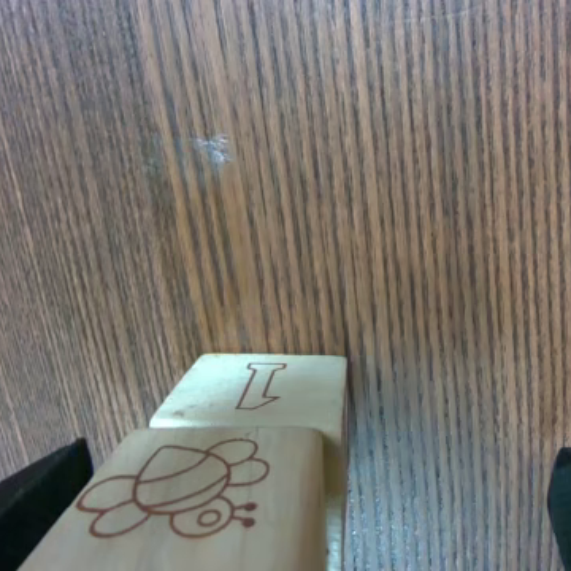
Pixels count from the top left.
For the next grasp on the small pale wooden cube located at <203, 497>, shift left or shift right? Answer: Easy: left.
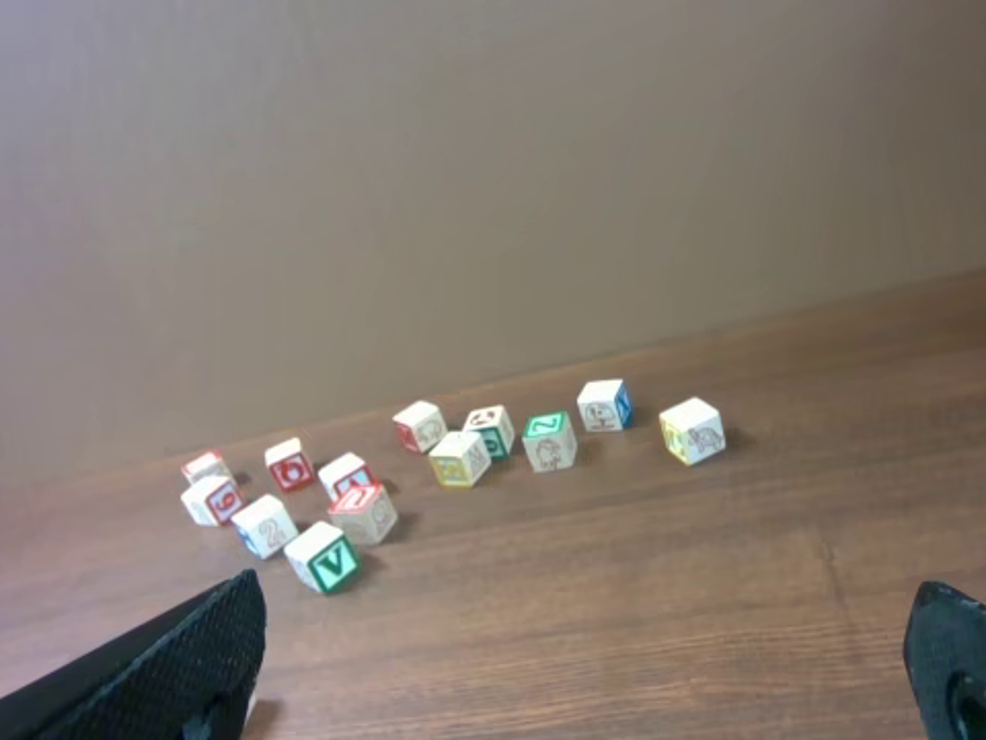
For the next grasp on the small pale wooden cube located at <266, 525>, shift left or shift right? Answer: Easy: left.
